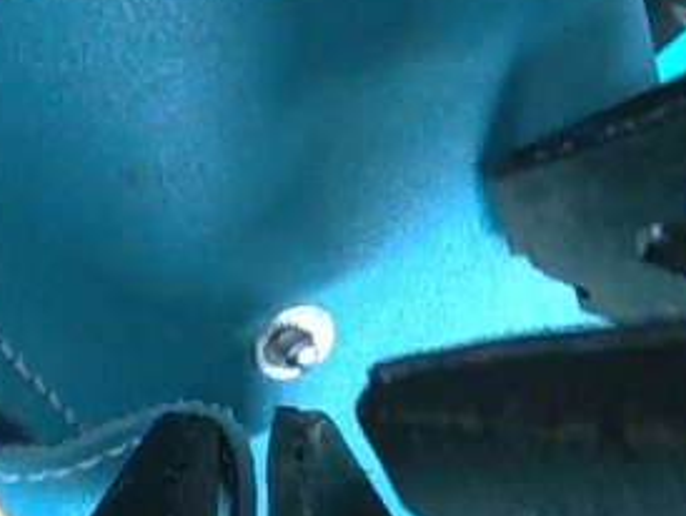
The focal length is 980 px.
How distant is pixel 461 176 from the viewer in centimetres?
9.6

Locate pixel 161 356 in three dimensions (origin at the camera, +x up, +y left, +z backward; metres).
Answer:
(-0.009, 0.017, -0.093)

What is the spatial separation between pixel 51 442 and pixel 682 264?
0.062m

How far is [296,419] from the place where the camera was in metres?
0.092

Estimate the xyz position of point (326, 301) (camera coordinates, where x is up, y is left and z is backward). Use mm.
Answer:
(-4, 2, -98)

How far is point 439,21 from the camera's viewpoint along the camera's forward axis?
3.27 inches

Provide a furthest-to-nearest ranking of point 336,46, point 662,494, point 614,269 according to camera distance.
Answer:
point 614,269
point 336,46
point 662,494

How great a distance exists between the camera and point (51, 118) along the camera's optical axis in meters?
0.073

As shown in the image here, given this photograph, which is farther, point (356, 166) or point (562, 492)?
point (356, 166)

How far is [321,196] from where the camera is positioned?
0.292 ft

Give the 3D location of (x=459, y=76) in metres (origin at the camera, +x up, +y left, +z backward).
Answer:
(0.016, -0.010, -0.088)

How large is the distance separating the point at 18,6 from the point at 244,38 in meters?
0.018

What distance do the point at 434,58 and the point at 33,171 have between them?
36 mm

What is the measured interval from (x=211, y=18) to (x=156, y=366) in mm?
36

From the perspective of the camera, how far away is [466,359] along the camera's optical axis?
76 millimetres

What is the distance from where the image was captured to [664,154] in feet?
0.284

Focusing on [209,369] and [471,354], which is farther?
[209,369]

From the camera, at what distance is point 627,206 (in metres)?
0.093

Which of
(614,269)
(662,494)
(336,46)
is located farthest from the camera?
(614,269)

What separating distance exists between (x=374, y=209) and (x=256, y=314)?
0.015 m

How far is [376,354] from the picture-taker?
0.351 ft

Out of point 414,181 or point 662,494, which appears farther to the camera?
point 414,181
